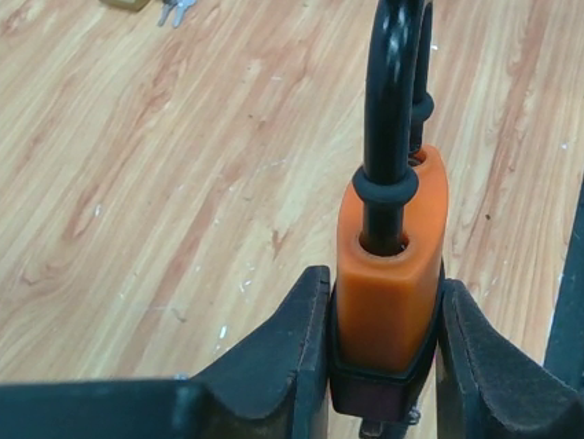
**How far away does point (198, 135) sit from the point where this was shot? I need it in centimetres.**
about 51.2 cm

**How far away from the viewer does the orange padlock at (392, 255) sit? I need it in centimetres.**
about 9.5 cm

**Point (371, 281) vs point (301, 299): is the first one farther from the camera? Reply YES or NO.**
NO

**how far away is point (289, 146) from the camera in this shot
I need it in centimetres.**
about 48.7 cm

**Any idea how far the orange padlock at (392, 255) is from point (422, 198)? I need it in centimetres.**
about 1.4 cm

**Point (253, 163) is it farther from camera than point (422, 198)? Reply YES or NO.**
YES

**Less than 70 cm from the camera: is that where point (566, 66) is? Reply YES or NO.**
YES

